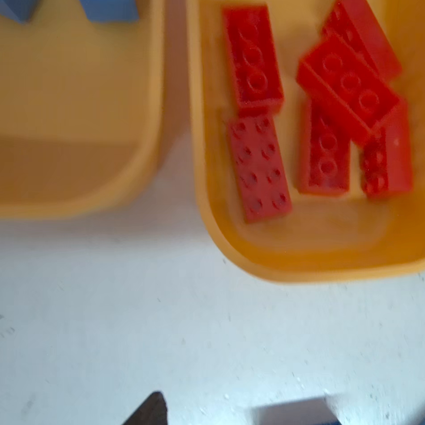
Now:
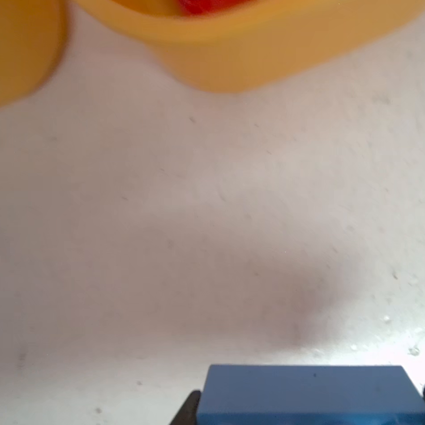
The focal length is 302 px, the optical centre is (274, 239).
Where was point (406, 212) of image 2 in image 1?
[340, 360]
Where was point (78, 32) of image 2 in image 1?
[160, 173]
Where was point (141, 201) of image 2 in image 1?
[171, 305]
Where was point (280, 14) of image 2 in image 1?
[314, 280]
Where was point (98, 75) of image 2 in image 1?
[166, 208]
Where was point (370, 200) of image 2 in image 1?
[322, 346]
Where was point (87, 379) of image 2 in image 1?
out of view
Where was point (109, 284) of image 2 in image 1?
[126, 360]
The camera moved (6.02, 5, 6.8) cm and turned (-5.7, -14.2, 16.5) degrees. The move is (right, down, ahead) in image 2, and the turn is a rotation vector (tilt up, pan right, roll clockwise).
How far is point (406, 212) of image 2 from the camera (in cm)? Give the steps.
In image 1: (340, 360)
Lens distortion: small, but non-square pixels can throw off triangulation
Depth ≈ 14.4 cm
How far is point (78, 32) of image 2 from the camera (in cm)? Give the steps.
In image 1: (160, 173)
Lens distortion: small, but non-square pixels can throw off triangulation
Depth ≈ 15.0 cm
